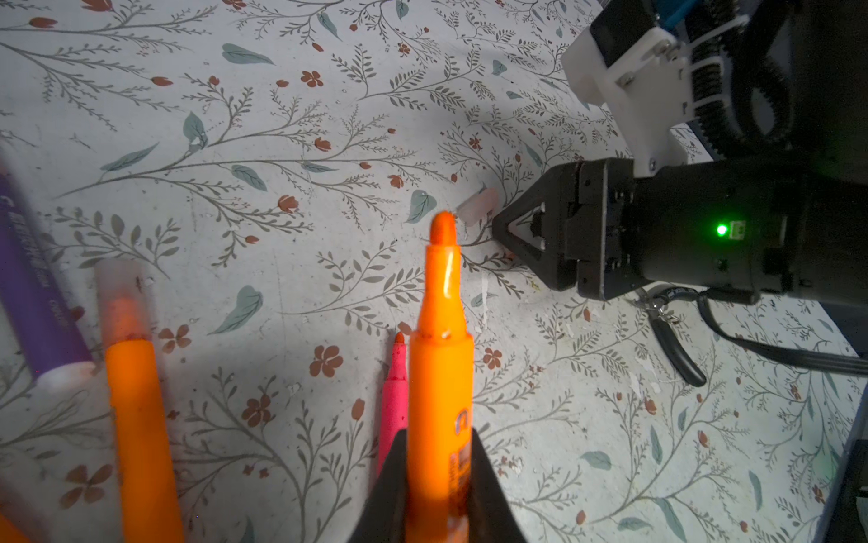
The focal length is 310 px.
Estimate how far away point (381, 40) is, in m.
0.284
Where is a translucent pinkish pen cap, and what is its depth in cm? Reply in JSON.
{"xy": [125, 321], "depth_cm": 12.6}
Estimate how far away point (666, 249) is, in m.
0.147
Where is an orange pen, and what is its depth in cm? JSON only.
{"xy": [444, 426], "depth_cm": 6.2}
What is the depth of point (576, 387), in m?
0.218
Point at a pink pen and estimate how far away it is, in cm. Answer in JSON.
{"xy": [393, 413], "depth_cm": 15.3}
